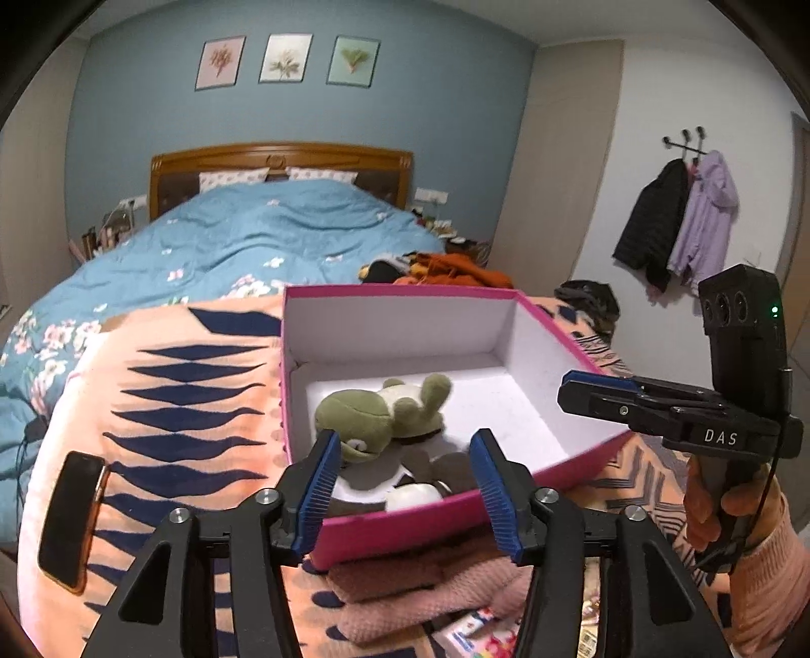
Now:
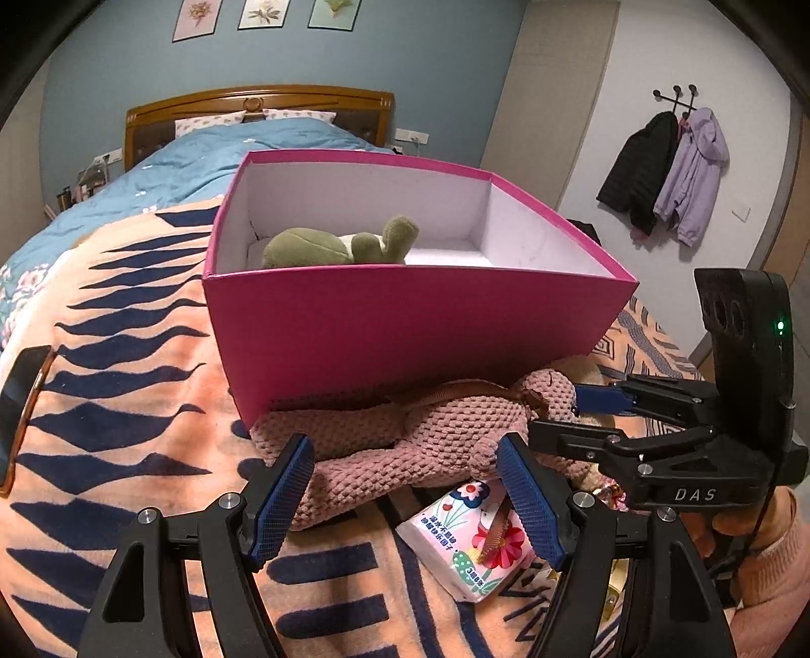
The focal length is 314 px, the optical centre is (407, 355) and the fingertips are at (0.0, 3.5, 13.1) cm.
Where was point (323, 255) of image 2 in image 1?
[368, 422]
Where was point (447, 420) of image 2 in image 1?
[475, 575]
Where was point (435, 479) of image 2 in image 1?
[463, 607]
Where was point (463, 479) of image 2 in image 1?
[482, 605]
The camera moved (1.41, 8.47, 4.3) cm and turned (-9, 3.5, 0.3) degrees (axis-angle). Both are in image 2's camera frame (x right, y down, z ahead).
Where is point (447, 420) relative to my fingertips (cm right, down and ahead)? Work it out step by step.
Same point in image 1: (475, 575)
Lens distortion: too large to triangulate
Estimated depth ≈ 14.4 cm
Right of the camera = (x - centre x) · depth / focal length = (447 - 407) · 14.4 / 314 = 1.8 cm
Down from the camera = (y - centre y) · depth / focal length = (420 - 355) · 14.4 / 314 = 3.0 cm
Offset = (right, down, depth) - fingertips = (1.8, 3.0, 14.4) - (0.0, 3.5, 13.1) = (1.8, -0.5, 1.3) cm
Is that point where the fingertips would close? maybe
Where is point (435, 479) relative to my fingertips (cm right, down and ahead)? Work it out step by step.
Same point in image 1: (463, 607)
Lens distortion: too large to triangulate
Estimated depth ≈ 14.2 cm
Right of the camera ≈ 1.4 cm
Down from the camera ≈ 5.9 cm
Offset = (right, down, depth) - fingertips = (1.4, 5.9, 14.2) - (0.0, 3.5, 13.1) = (1.4, 2.4, 1.1) cm
Is that point where the fingertips would close? no
